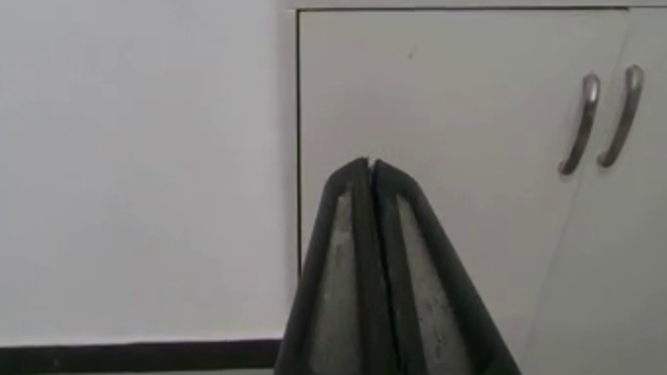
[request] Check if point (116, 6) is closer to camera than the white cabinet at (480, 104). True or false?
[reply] False
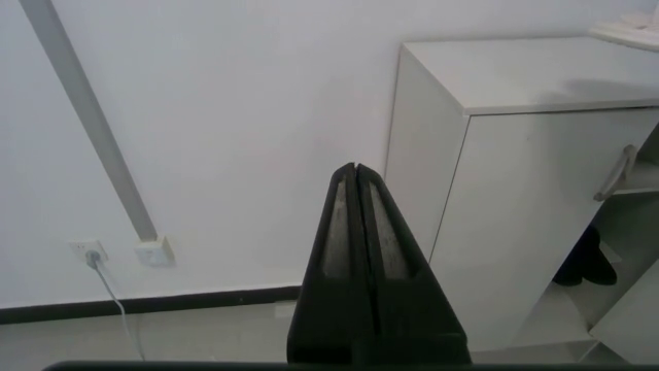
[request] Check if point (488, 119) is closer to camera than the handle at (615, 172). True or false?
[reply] True
